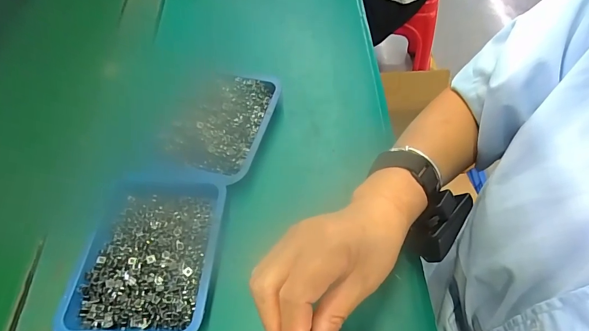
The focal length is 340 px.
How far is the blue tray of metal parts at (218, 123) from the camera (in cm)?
38.4
